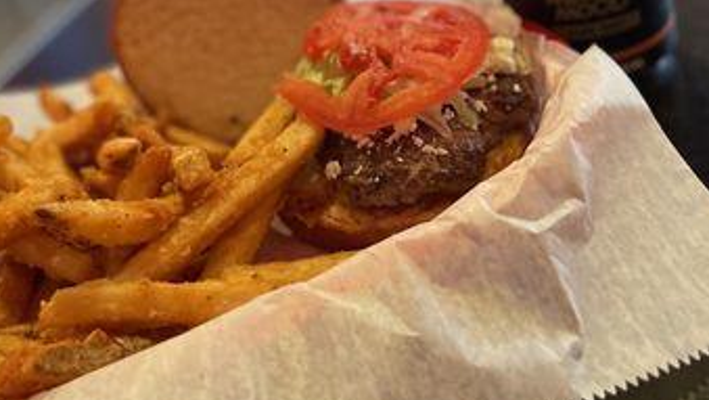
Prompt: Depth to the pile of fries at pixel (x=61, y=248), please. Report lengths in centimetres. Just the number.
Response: 55.8

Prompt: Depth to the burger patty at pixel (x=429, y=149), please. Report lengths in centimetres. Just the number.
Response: 55.7

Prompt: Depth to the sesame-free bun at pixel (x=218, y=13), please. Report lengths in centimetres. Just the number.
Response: 69.3

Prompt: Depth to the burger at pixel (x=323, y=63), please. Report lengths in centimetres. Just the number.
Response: 60.0

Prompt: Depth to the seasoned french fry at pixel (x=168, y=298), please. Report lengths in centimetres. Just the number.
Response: 51.6

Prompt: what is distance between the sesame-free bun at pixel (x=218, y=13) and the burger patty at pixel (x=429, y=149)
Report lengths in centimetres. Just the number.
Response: 16.5

